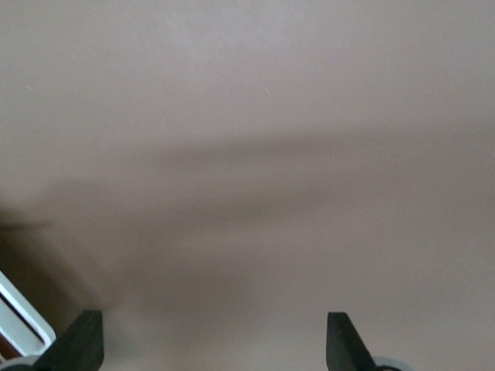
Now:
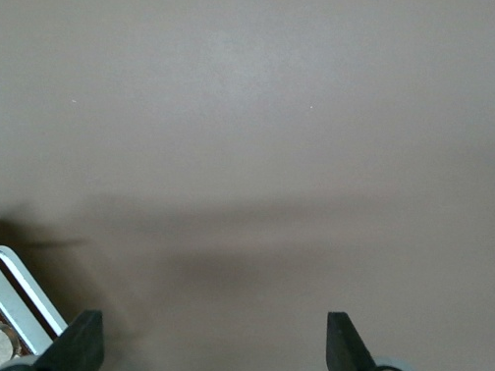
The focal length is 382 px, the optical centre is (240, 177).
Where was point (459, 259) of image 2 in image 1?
[406, 231]
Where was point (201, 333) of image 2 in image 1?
[169, 302]
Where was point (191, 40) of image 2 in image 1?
[142, 24]
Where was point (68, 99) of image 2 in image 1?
[22, 86]
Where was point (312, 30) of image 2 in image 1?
[265, 13]
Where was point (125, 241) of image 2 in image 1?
[91, 222]
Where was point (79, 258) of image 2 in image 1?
[47, 239]
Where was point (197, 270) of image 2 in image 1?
[162, 246]
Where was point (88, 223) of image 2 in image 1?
[54, 206]
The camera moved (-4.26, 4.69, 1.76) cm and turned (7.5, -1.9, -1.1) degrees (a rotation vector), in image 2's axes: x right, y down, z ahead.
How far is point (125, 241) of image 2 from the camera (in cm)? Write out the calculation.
Match in image 1: (91, 222)
Lens distortion: small
With the camera's turn undone = (91, 222) rotated by (-7.5, 1.9, 1.1) degrees = (101, 270)
Disparity in y = 270 − 241 = 29 px
Pixels from centre = 270 − 177 = 93 px
Depth = (focal length × move down − pixels from centre × move ahead) ÷ disparity = (382 × 4.69 − 93 × 1.76) ÷ 29 = (1791.58 − 163.68) ÷ 29 = 1627.9 ÷ 29 = 56.1 cm
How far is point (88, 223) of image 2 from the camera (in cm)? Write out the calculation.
Match in image 1: (54, 206)
Lens distortion: small
With the camera's turn undone = (54, 206) rotated by (-7.5, 1.9, 1.1) degrees = (65, 253)
Disparity in y = 253 − 223 = 30 px
Pixels from centre = 253 − 177 = 76 px
Depth = (focal length × move down − pixels from centre × move ahead) ÷ disparity = (382 × 4.69 − 76 × 1.76) ÷ 30 = (1791.58 − 133.76) ÷ 30 = 1657.82 ÷ 30 = 55.3 cm
